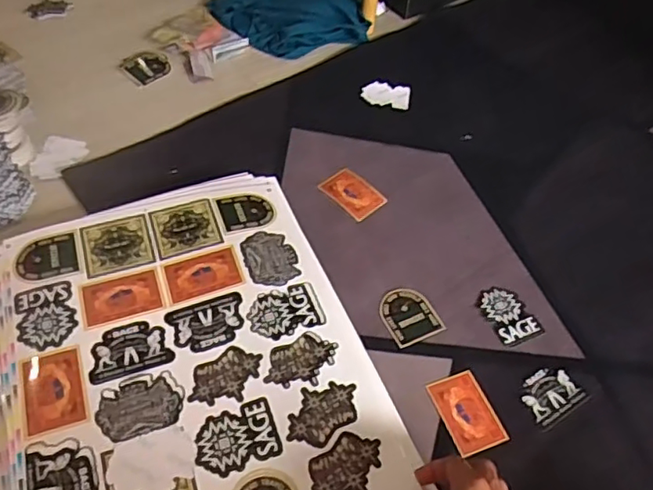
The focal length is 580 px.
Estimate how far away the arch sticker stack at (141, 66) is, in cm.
90.9
